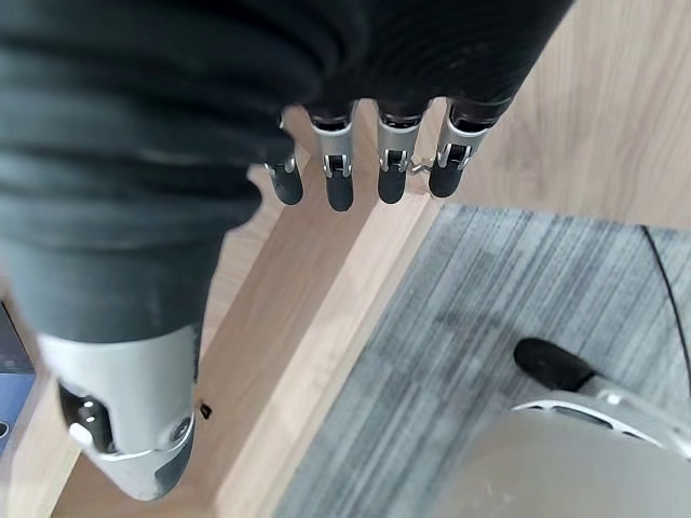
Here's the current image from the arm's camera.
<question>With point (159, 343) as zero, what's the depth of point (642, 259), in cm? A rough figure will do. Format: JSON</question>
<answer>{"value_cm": 46}</answer>
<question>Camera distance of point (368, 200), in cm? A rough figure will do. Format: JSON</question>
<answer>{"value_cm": 71}</answer>
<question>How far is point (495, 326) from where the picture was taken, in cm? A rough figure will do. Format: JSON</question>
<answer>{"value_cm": 60}</answer>
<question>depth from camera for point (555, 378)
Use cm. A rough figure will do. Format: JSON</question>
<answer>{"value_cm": 52}</answer>
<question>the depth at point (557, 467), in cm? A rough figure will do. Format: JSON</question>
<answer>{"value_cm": 18}</answer>
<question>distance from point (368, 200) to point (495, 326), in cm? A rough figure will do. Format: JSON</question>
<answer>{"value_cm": 34}</answer>
